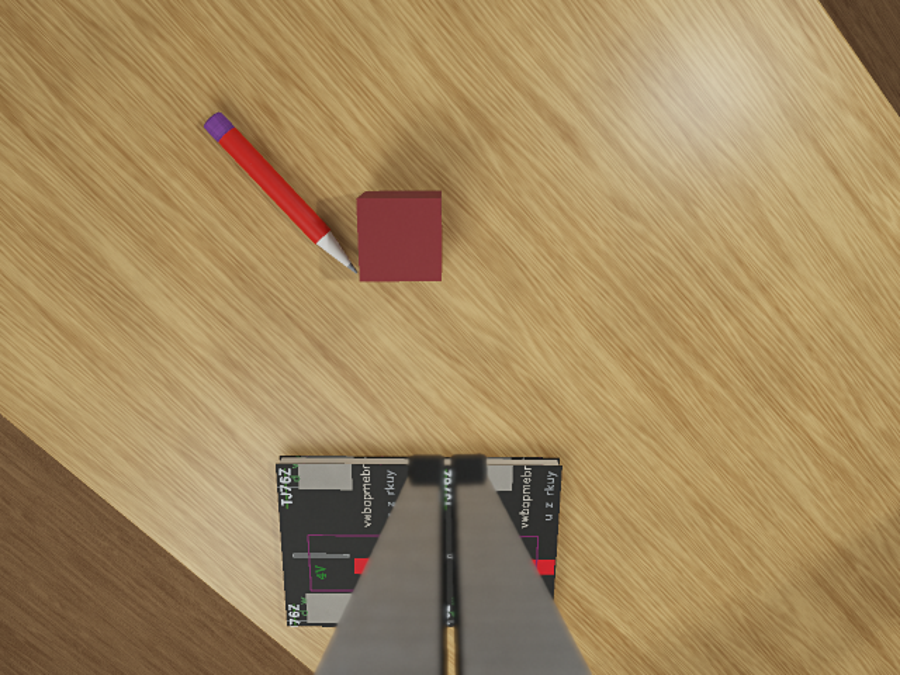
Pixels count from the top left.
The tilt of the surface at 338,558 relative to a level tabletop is 0°.
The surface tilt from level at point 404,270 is 0°.
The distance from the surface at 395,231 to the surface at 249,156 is 0.111 m.
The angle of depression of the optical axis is 73°.
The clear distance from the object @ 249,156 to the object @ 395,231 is 0.007 m.
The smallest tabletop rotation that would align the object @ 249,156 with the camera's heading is 41°.
